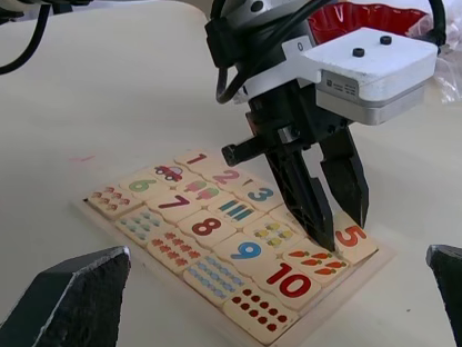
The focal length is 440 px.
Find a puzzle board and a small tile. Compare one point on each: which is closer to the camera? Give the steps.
Puzzle board: at (211, 227), depth ≈ 30.3 cm
Small tile: at (253, 308), depth ≈ 24.9 cm
Compare the depths: 24.9 < 30.3
Closer: small tile
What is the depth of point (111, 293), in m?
0.091
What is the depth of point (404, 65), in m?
0.185
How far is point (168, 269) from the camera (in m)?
0.273
